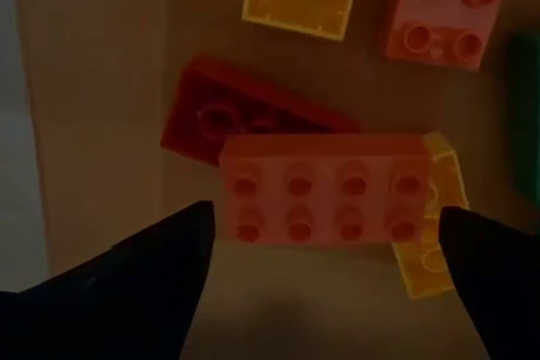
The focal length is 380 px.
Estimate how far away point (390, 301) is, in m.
0.196
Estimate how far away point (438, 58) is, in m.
0.123
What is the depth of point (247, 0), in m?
0.114
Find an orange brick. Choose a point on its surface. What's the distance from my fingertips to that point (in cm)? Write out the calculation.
Where the fingertips would meet: pixel (332, 215), depth: about 10.9 cm
Orange brick: pixel (327, 190), depth: about 11.7 cm
Ahead = object depth - fingertip depth = 11.7 - 10.9 = 0.8 cm
Right of the fingertips: about -0.1 cm
Down from the fingertips: about -0.6 cm
Straight-line distance = sqrt(ahead^2 + right^2 + down^2) = sqrt(0.8^2 + (-0.1)^2 + (-0.6)^2) = 1.0 cm
